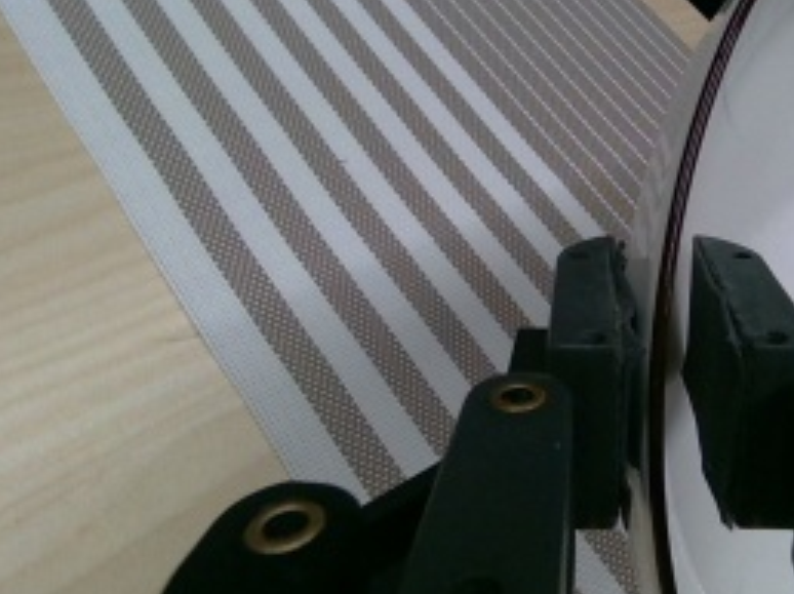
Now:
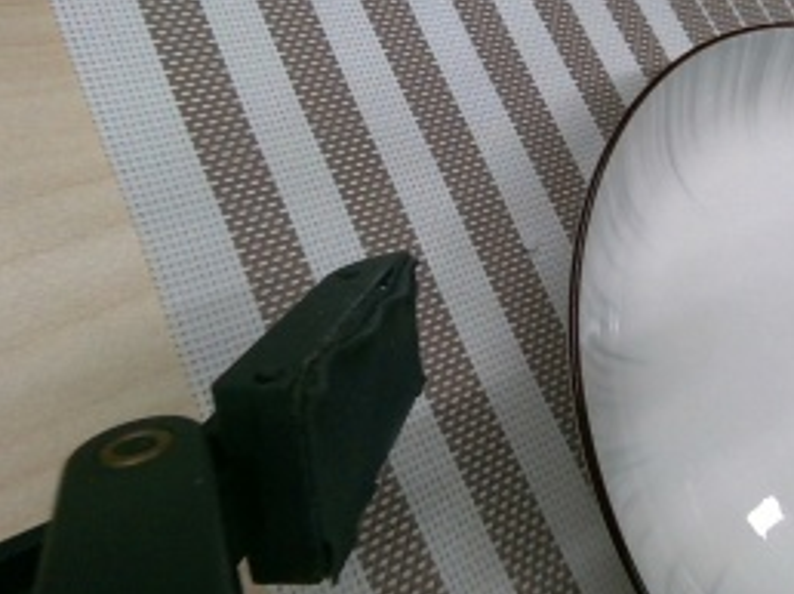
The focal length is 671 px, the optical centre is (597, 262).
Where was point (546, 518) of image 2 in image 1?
[377, 310]
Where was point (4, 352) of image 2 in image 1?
[34, 238]
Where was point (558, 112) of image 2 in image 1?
[365, 103]
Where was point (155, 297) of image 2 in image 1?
[118, 209]
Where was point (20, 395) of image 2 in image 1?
[46, 258]
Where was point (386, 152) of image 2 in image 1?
[252, 130]
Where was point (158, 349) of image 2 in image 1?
[123, 234]
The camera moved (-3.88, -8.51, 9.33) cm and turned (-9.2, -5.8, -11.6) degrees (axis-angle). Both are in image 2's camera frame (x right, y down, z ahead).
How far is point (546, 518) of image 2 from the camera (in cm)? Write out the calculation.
Same point in image 1: (377, 310)
Lens distortion: small
With the camera's turn undone = (377, 310) rotated by (9.2, 5.8, 11.6) degrees = (454, 165)
Disparity in y = 165 − 518 = -353 px
Pixels from centre = 165 − 262 = -97 px
Depth = (focal length × move down − pixels from centre × move ahead) ÷ disparity = (671 × (-8.51) − (-97) × 9.33) ÷ (-353) = (-5710.21 − (-905.01)) ÷ (-353) = -4805.2 ÷ (-353) = 13.6 cm
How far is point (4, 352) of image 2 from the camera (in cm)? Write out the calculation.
Same point in image 1: (34, 238)
Lens distortion: small
With the camera's turn undone = (34, 238) rotated by (9.2, 5.8, 11.6) degrees = (151, 33)
Disparity in y = 33 − 352 = -319 px
Pixels from centre = 33 − 262 = -229 px
Depth = (focal length × move down − pixels from centre × move ahead) ÷ disparity = (671 × (-8.51) − (-229) × 9.33) ÷ (-319) = (-5710.21 − (-2136.57)) ÷ (-319) = -3573.64 ÷ (-319) = 11.2 cm
